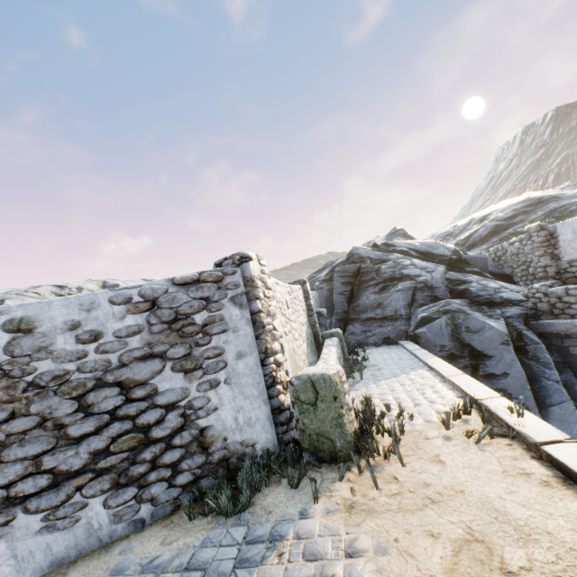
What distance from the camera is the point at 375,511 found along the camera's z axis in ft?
9.36

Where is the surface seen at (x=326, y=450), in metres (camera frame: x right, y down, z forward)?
(0.52, 2.21, 3.93)

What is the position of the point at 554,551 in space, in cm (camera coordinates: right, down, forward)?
(191, 189, 208)

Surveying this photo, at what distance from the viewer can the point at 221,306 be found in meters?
4.28

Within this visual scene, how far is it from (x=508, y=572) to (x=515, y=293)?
11.0 meters

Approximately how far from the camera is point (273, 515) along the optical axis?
314 cm

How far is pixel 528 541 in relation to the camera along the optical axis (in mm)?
2195

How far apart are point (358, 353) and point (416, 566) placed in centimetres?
852

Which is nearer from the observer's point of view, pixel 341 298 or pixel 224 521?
pixel 224 521

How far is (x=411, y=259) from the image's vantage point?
42.7ft

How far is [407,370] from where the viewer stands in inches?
291

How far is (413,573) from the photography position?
7.06 feet

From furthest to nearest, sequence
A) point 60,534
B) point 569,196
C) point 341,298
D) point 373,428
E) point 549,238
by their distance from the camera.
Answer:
point 569,196 → point 341,298 → point 549,238 → point 373,428 → point 60,534

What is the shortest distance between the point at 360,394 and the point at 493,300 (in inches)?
286

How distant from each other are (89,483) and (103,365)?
1.32 metres

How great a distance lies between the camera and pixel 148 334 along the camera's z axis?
12.6ft

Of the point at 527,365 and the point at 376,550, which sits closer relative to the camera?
the point at 376,550

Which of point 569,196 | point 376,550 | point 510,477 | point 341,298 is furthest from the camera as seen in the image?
point 569,196

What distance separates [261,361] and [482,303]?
31.9 feet

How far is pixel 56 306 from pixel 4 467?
1755 mm

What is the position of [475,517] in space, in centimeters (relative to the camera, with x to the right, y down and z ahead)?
(163, 200, 251)

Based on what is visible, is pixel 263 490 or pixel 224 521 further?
pixel 263 490

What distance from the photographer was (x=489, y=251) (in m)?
13.1
